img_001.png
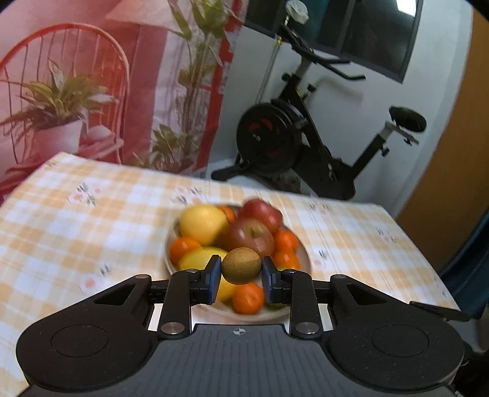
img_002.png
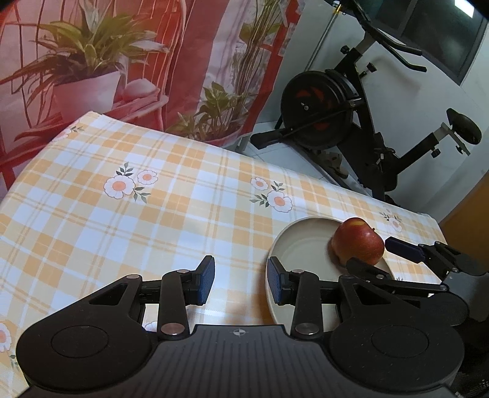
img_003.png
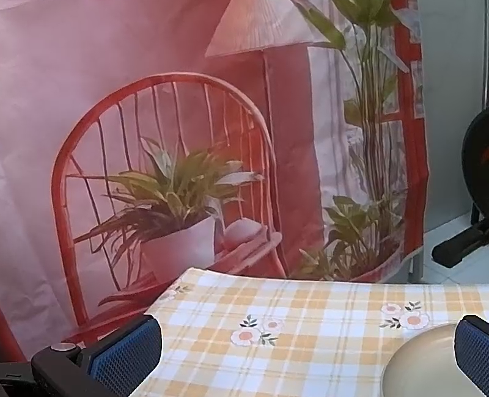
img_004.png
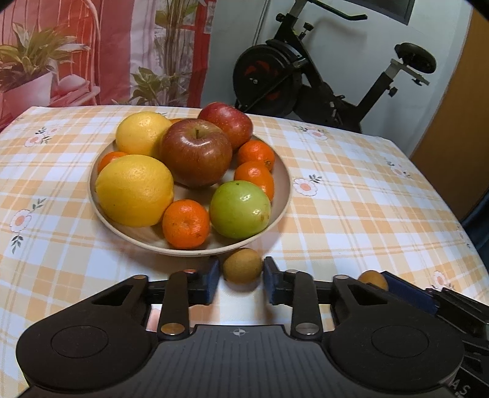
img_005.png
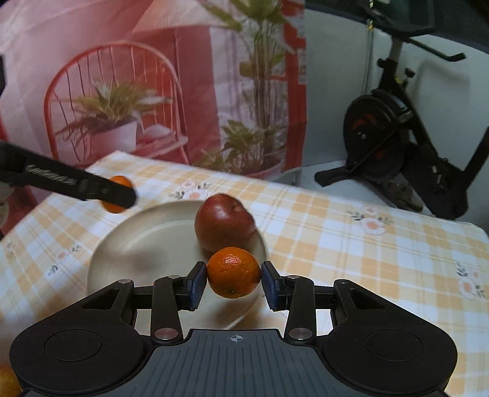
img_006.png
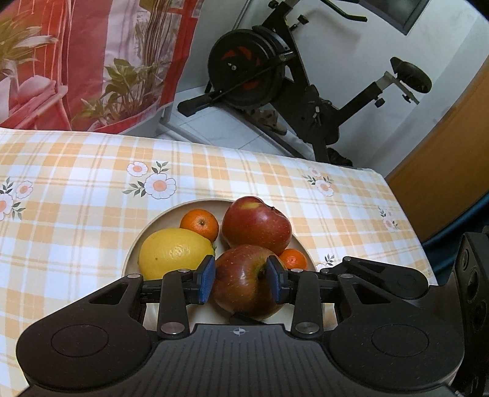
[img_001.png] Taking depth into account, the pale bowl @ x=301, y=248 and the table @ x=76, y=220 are 340 mm apart.
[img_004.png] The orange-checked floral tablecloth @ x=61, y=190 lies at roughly 191 mm from the camera.
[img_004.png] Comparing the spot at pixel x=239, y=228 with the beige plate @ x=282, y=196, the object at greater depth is the beige plate @ x=282, y=196.
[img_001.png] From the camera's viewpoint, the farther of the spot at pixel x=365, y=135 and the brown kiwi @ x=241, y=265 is the spot at pixel x=365, y=135.
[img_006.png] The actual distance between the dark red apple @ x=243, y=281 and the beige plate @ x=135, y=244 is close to 101 mm.
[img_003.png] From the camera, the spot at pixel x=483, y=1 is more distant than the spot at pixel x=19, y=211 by 893 mm.
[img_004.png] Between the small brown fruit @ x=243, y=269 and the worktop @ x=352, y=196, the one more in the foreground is the small brown fruit.
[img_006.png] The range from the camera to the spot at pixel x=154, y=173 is 269 mm.
